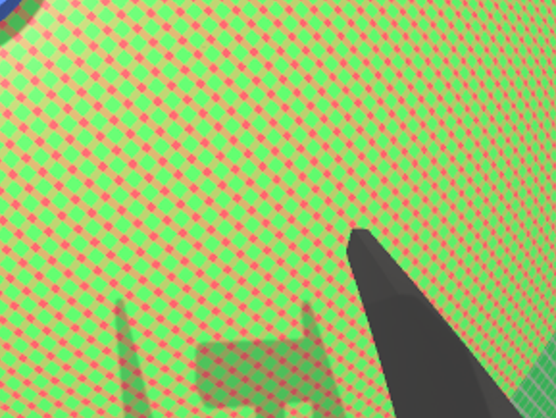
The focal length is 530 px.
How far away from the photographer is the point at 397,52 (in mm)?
303

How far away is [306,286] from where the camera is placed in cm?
30.3

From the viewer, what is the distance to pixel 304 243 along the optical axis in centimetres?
29.8

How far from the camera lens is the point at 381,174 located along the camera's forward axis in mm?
310

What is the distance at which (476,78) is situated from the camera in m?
0.33

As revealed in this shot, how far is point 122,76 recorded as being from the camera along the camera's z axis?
0.813 feet

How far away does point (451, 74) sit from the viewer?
1.051ft
